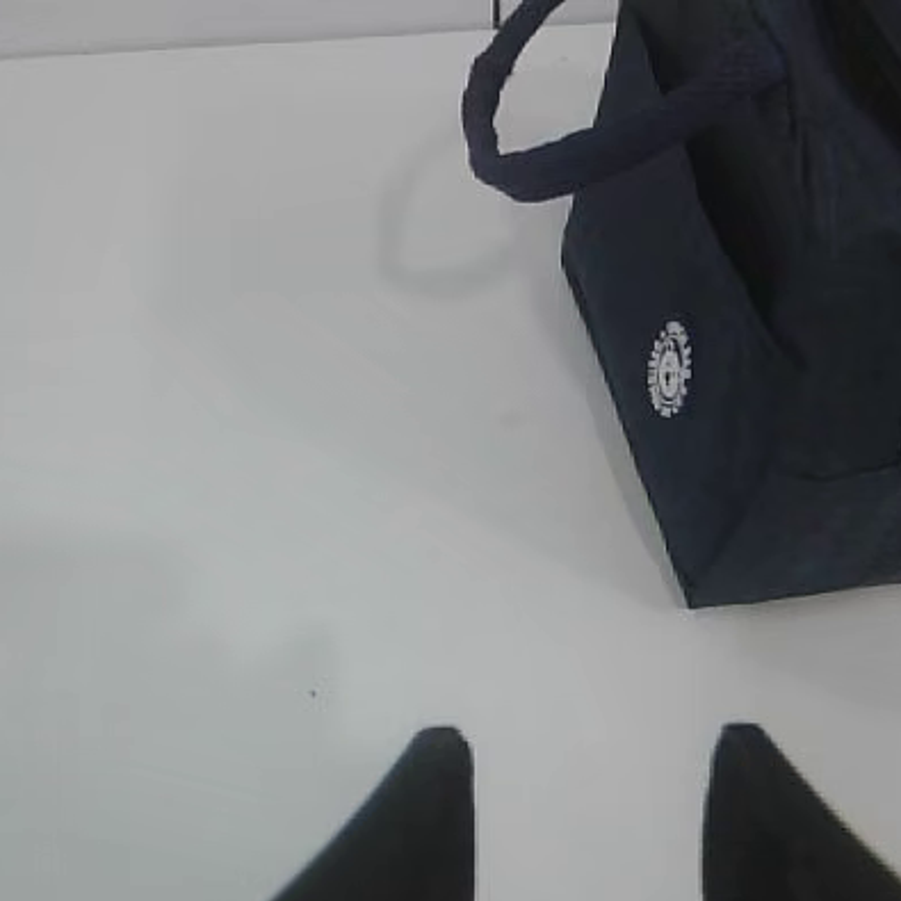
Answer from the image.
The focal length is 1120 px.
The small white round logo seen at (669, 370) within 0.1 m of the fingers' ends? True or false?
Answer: false
